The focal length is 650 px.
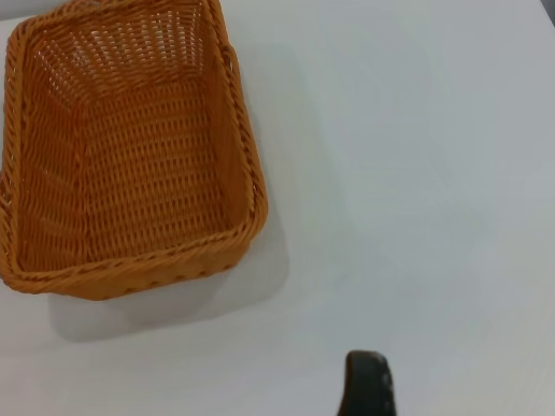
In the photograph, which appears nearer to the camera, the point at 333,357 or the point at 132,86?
the point at 333,357

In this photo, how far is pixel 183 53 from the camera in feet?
2.201

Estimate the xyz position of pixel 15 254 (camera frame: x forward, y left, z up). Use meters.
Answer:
(0.473, 0.187, -0.033)

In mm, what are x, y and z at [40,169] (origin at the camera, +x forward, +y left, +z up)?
(554, 198, 32)

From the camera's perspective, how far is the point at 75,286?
1.515 feet

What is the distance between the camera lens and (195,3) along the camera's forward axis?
62.6cm

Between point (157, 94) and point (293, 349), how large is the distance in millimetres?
310

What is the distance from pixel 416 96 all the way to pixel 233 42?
0.203 metres

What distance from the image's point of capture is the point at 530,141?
0.581 m

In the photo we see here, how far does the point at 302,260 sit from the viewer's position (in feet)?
1.777

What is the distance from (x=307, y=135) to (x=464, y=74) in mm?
165

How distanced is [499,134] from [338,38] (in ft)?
0.650

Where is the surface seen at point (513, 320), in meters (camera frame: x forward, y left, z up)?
(0.493, -0.178, -0.085)

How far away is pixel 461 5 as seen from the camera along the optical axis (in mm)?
685

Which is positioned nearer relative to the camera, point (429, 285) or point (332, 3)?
point (429, 285)

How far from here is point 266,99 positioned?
2.118 feet

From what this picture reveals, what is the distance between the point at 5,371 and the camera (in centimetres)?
51.9

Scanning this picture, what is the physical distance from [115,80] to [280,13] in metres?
0.189

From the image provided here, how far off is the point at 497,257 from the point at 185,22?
36.6 centimetres

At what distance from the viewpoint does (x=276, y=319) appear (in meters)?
0.516
